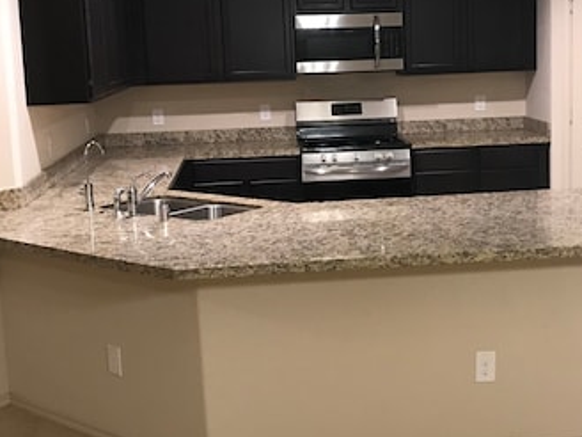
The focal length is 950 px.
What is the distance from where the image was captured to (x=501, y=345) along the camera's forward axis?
3455 mm

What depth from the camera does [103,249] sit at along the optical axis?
11.0 feet

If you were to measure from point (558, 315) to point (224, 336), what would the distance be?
1.21 m

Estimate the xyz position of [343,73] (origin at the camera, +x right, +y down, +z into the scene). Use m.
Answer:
(0.36, -1.00, 6.56)

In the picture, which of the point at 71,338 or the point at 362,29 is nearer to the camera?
the point at 71,338

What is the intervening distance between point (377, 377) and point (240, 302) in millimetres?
570

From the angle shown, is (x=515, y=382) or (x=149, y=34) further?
(x=149, y=34)

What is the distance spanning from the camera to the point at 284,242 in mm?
3359

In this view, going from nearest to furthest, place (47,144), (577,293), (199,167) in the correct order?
(577,293) < (47,144) < (199,167)

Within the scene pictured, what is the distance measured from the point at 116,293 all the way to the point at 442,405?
1290 mm

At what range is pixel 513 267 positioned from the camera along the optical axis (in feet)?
11.1

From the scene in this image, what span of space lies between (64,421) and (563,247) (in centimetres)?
221

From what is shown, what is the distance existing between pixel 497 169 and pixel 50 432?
3470 millimetres

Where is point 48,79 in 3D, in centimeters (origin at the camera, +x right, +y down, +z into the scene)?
(-110, -64, 441)

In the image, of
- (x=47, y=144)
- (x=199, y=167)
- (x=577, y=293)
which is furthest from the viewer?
(x=199, y=167)

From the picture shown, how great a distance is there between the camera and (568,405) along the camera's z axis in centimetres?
351

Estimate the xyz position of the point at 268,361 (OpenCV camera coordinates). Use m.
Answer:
(-0.08, 0.51, 3.42)

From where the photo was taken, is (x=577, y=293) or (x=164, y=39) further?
(x=164, y=39)

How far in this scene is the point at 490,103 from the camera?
682cm

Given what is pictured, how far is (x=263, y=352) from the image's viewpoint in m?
3.41

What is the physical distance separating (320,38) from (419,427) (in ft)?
11.5

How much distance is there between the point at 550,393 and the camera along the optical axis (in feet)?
11.5

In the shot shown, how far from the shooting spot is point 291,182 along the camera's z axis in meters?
6.26
